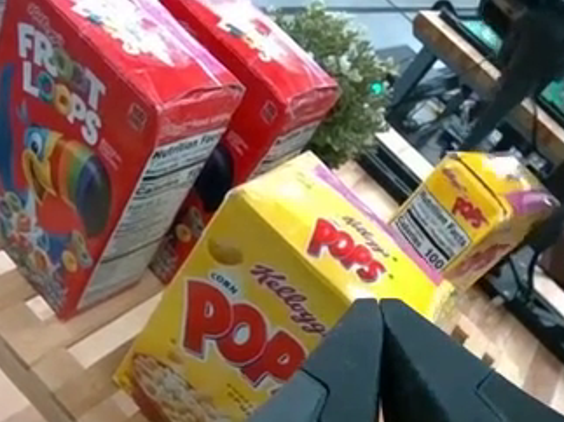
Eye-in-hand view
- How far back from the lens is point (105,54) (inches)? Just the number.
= 7.1
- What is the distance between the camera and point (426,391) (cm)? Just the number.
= 6.9
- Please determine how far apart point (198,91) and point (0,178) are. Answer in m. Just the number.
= 0.104
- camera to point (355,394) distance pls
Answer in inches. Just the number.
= 2.6
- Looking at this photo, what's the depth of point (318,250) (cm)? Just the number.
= 16.2
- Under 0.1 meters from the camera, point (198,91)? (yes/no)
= No
